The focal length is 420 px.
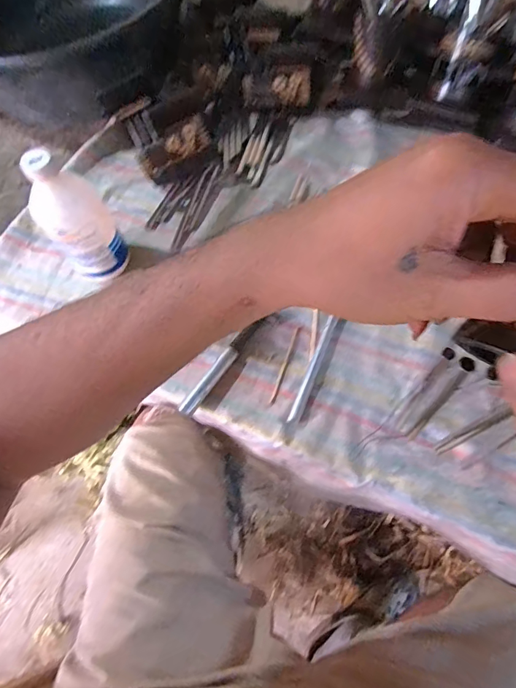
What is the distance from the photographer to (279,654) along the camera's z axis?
1.435 feet

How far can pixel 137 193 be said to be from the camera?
0.65 metres

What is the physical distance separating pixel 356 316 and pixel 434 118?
57.3 cm

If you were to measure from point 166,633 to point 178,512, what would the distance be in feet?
0.39

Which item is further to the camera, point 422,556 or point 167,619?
point 422,556

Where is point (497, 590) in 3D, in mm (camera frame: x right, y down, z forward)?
(287, 295, 469)

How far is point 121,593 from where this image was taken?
439 millimetres

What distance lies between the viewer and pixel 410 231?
0.16m

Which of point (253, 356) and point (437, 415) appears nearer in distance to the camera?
point (437, 415)

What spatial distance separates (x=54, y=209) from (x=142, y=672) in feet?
1.58

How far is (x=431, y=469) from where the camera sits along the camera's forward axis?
0.43m

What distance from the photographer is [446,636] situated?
0.46m

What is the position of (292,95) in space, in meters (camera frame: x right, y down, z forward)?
(0.052, -0.360, 0.630)

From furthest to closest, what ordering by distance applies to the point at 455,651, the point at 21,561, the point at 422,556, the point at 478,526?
the point at 21,561, the point at 422,556, the point at 455,651, the point at 478,526

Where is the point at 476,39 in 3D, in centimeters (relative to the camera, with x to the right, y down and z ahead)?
(27.9, -38.5, 53.8)

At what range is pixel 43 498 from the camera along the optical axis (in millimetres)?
997

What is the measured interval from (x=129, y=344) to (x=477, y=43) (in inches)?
24.19

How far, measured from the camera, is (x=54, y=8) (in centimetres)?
75.8

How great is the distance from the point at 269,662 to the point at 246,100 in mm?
732

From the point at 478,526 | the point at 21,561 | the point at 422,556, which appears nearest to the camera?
the point at 478,526

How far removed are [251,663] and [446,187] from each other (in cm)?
48.8

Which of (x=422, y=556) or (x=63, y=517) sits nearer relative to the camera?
(x=422, y=556)

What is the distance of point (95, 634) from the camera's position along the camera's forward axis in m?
0.43
